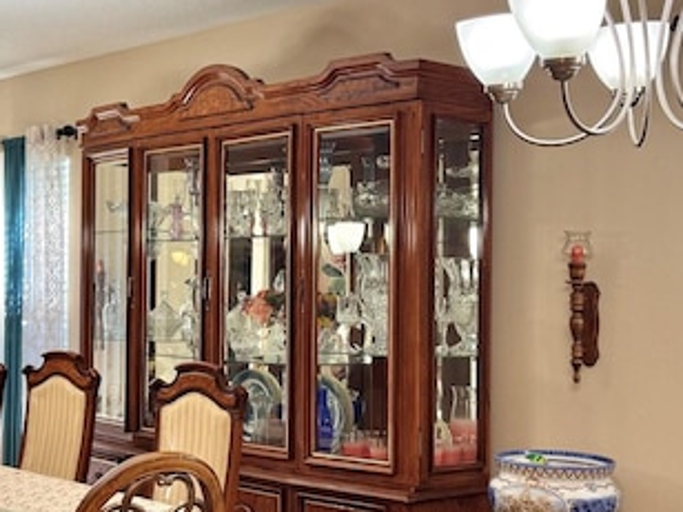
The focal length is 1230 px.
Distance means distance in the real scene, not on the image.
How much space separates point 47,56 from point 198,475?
4015 mm

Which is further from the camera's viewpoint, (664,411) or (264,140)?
(264,140)

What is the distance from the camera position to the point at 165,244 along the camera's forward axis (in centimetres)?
498

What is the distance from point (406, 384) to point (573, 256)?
679mm

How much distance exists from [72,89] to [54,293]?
1.06m

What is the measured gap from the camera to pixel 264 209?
15.2 feet

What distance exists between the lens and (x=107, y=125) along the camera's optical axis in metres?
5.24

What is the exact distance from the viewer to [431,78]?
4.11m

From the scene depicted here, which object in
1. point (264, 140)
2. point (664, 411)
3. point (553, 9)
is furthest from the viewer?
point (264, 140)

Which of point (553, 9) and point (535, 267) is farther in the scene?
point (535, 267)

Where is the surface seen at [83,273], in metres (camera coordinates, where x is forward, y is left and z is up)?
(5.38, 1.15, -0.08)

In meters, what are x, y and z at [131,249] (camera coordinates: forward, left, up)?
(5.07, 0.87, 0.03)

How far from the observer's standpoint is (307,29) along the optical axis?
507 centimetres

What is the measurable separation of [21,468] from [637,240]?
229 cm

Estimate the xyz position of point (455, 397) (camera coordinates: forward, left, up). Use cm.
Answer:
(425, -39, -48)

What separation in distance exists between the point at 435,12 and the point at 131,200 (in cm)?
147

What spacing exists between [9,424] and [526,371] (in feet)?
10.7

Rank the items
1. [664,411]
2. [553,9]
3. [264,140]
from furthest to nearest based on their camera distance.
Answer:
[264,140] → [664,411] → [553,9]

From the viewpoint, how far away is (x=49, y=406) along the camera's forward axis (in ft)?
14.7

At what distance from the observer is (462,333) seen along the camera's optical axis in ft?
14.1

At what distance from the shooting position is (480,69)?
2.52 metres

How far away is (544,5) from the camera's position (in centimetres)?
215
